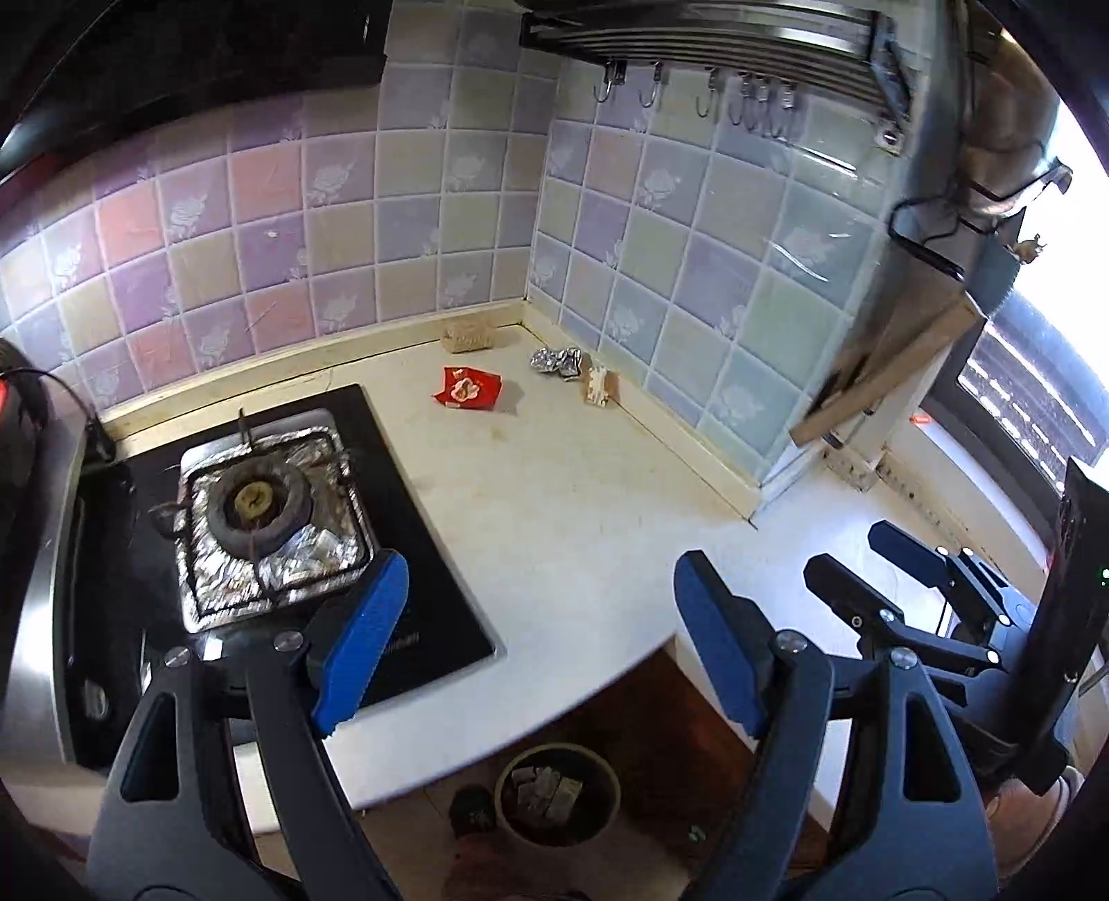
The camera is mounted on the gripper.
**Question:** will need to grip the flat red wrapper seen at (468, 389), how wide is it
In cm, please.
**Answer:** approx. 7.6cm

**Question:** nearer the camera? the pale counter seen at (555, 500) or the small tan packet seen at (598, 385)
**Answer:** the pale counter

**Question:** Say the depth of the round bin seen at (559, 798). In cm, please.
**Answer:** approx. 70.4cm

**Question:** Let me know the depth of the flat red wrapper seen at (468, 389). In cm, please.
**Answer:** approx. 54.6cm

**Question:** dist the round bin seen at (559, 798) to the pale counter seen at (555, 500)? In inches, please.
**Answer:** approx. 30.2in

